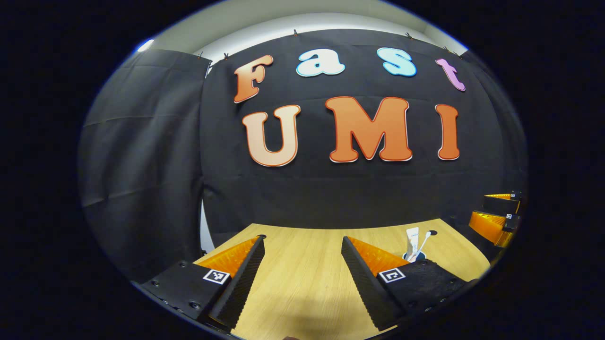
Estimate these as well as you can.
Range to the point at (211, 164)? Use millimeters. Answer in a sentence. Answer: From the lens, the point at (211, 164) is about 838 mm away.
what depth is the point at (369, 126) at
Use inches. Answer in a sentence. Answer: The point at (369, 126) is at a depth of 23.2 in.
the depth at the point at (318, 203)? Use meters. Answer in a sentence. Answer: Seen from the camera, the point at (318, 203) lies at a depth of 0.703 m.
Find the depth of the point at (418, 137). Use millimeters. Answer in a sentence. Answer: Relative to the camera, the point at (418, 137) sits at a depth of 532 mm.
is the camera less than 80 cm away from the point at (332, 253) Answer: Yes.
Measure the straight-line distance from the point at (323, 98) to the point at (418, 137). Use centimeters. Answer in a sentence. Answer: A straight line from the point at (323, 98) to the point at (418, 137) would be 50.0 cm long.
